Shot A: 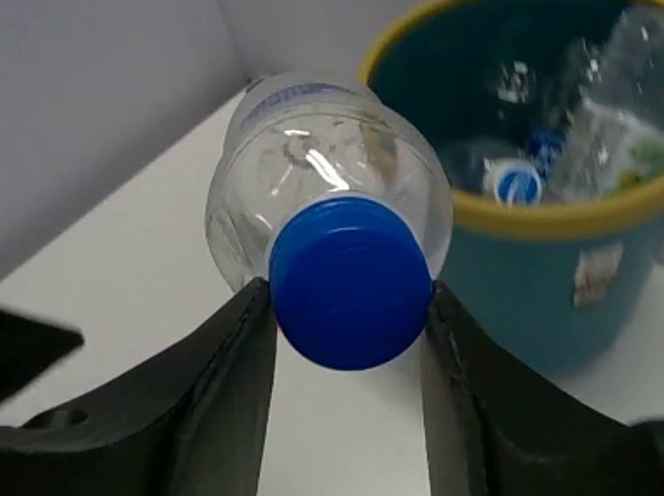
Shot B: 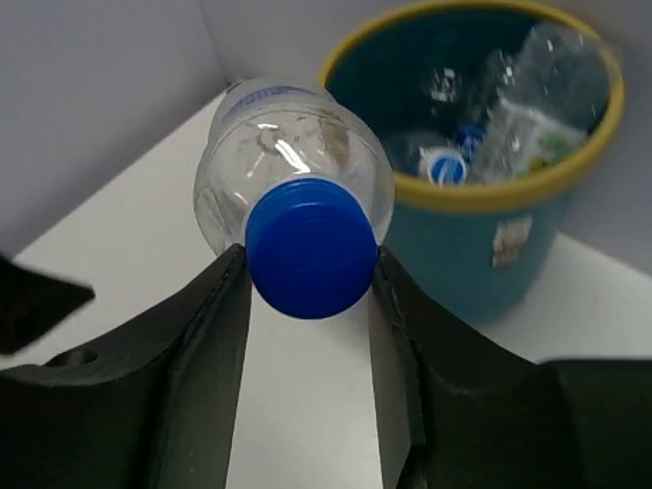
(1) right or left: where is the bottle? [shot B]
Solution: right
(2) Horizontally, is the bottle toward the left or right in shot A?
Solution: right
